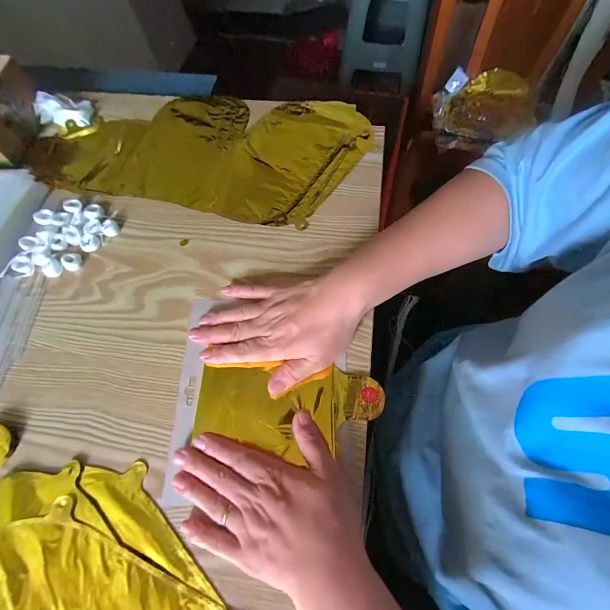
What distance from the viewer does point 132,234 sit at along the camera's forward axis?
386 millimetres

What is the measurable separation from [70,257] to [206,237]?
159 millimetres

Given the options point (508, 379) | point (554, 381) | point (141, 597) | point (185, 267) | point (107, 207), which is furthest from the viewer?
point (107, 207)

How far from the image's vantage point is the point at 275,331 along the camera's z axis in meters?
0.30

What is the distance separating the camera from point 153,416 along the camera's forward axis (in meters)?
0.30

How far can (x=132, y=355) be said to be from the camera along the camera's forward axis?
1.071 feet

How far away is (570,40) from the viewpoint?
2.510 feet

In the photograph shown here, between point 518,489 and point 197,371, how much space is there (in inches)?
10.73

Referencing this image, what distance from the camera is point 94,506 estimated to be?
0.900 ft

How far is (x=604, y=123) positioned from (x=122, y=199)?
1.588 ft

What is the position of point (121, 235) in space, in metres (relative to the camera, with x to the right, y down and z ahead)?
(-0.225, -0.085, 0.386)

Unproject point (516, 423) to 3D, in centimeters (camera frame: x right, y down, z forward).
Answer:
(13.2, 7.4, 19.7)

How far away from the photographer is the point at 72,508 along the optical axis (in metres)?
0.27

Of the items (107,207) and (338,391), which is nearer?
(338,391)

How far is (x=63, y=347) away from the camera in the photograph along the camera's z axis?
13.16 inches

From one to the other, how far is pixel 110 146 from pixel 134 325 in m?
0.28

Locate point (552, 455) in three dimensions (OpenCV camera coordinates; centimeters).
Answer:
(13.8, 8.3, 17.5)

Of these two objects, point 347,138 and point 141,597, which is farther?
point 347,138

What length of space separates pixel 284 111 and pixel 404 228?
29.3 cm

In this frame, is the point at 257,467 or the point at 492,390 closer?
the point at 492,390

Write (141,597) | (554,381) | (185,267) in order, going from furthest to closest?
(185,267), (141,597), (554,381)

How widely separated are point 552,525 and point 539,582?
31 mm

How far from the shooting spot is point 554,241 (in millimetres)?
251
